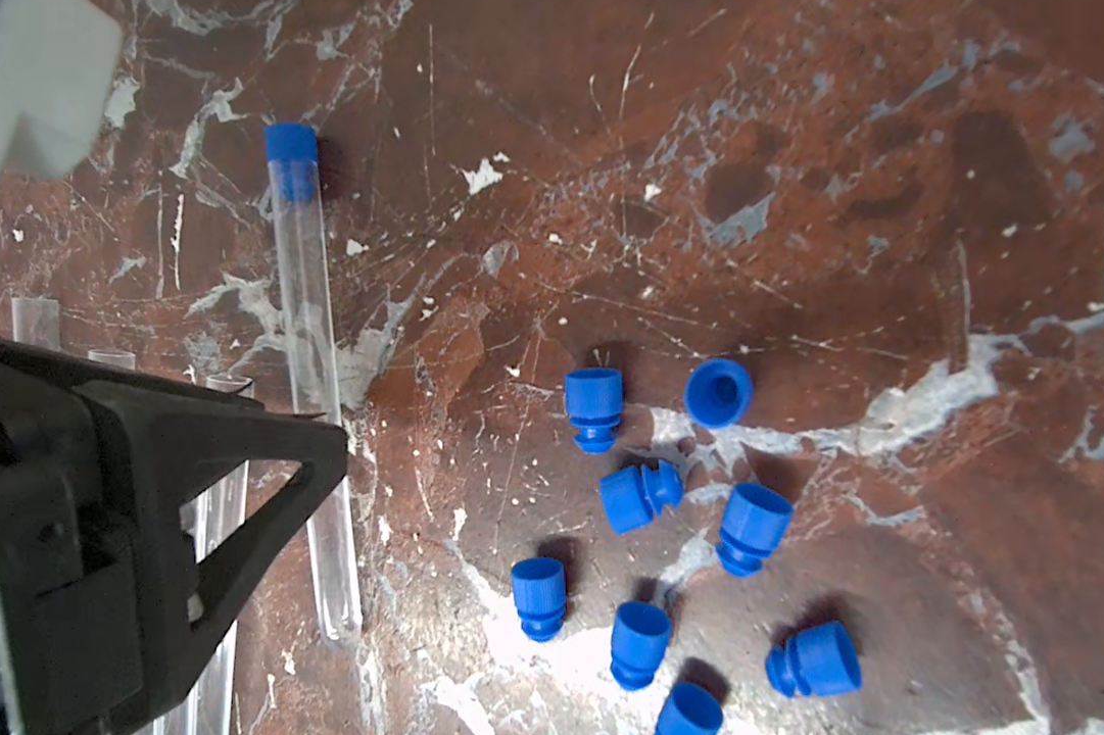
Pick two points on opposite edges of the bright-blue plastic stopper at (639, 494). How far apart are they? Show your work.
Real size: about 2.1 cm
Endpoints: (604, 510), (679, 477)
Apparent size = sqrt((679 - 604)^2 + (510 - 477)^2) = 82 px
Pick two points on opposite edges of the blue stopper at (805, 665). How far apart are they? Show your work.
Real size: about 2.2 cm
Endpoints: (767, 674), (857, 654)
Apparent size = sqrt((857 - 767)^2 + (674 - 654)^2) = 92 px
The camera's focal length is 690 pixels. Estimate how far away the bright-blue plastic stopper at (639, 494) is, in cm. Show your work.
Depth = focal length * real size / apparent size = 690 * 2.1 / 82 = 17.7 cm
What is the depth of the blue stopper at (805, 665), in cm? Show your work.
Depth = focal length * real size / apparent size = 690 * 2.2 / 92 = 16.5 cm
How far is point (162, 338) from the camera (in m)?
0.262
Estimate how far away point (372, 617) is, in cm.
23.7
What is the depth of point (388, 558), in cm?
23.2
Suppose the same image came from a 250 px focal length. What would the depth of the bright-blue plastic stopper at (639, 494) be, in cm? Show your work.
Depth = focal length * real size / apparent size = 250 * 2.1 / 82 = 6.4 cm
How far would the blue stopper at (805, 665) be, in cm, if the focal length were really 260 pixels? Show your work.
Depth = focal length * real size / apparent size = 260 * 2.2 / 92 = 6.2 cm
